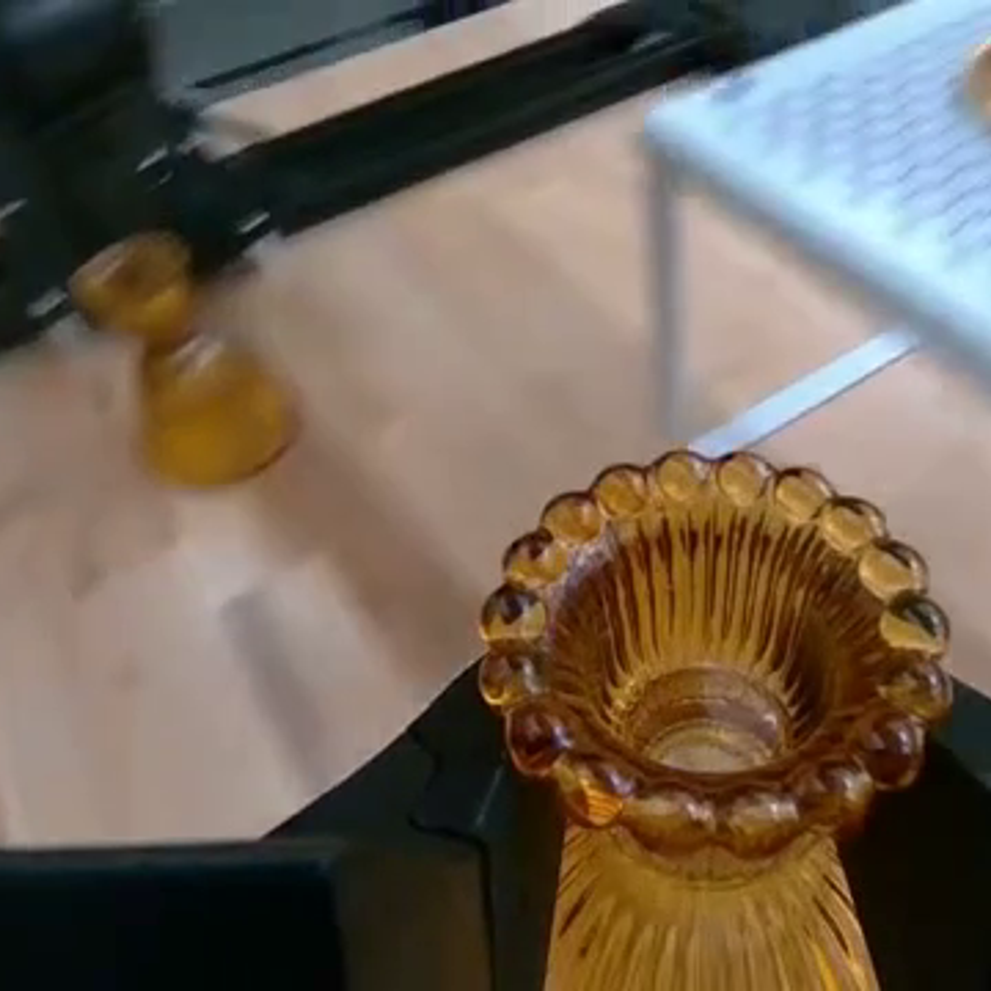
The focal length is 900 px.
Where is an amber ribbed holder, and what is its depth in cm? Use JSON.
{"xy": [714, 678], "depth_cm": 9.0}
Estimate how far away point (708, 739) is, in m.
0.091
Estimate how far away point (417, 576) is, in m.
0.347
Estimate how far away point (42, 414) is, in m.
0.423
